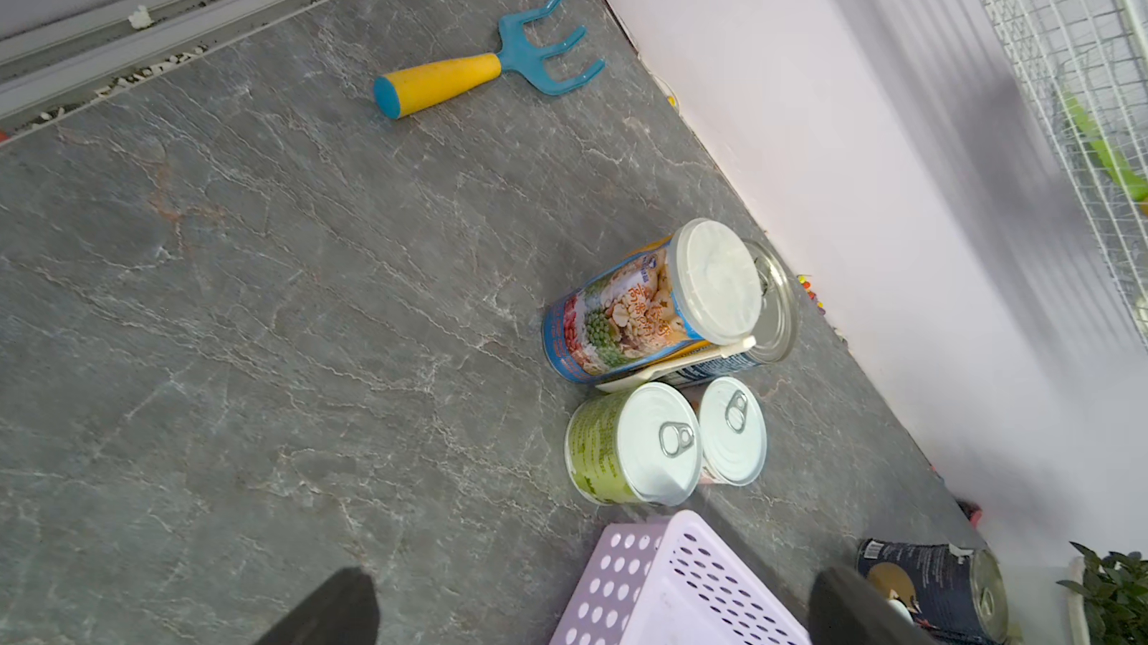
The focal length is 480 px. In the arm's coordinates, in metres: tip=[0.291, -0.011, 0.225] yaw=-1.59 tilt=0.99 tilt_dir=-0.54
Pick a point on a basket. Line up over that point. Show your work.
Basket: at (606, 588)
Going straight down, the gripper lands at: (342, 538)
Error right in the picture: about 0.147 m
Error up in the picture: about -0.030 m
Picture right, in the arm's axes = (cos(yaw), sin(yaw)) = (cos(-1.59), sin(-1.59)) = (-0.019, -1.000)
Picture up, in the arm's axes = (-sin(yaw), cos(yaw)) = (1.000, -0.019)
Move = error right * picture right + error up * picture up = 0.147 * (-0.019, -1.000) + (-0.030) * (1.000, -0.019) = (-0.033, -0.146) m
Target = tip + move = (0.291, -0.011) + (-0.033, -0.146) = (0.258, -0.157) m
Distance to move = sqrt((-0.033)^2 + (-0.146)^2) = 0.150 m
Lined up already (within 0.02 m)? 0.150 >= 0.02, so no
